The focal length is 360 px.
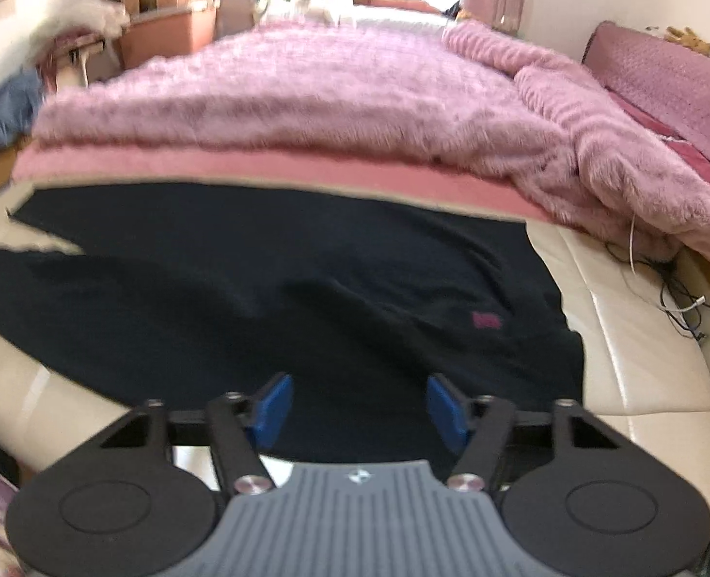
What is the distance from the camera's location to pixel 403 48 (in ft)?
4.321

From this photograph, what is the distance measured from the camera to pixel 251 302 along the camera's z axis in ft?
1.073

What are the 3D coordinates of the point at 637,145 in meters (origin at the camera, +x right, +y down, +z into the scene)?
(0.430, -0.221, 0.398)

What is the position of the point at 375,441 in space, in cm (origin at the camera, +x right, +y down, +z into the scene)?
(1.6, 11.9, 26.3)

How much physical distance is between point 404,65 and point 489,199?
0.717 m

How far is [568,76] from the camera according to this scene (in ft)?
2.799

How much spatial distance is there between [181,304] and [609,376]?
0.458m

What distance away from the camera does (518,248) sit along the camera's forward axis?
43.4cm

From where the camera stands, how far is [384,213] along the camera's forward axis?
47.0 centimetres

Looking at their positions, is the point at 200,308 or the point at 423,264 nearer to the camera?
the point at 200,308

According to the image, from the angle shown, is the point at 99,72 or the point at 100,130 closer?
the point at 100,130

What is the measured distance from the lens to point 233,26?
1.736m

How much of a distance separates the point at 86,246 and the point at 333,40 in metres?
1.395

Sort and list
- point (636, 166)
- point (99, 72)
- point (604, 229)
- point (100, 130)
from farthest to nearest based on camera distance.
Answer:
point (99, 72)
point (100, 130)
point (604, 229)
point (636, 166)

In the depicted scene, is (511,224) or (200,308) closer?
(200,308)

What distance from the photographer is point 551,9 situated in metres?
1.449

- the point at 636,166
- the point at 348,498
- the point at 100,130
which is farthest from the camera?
the point at 100,130

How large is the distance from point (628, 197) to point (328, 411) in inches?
18.63

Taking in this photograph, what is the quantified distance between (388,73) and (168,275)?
2.675 feet

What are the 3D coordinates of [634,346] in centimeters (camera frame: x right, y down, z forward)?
(34.2, 7.0, 34.5)

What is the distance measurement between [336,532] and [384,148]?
1.902 feet

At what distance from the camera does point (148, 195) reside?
0.484 metres

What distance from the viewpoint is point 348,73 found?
80.4 centimetres
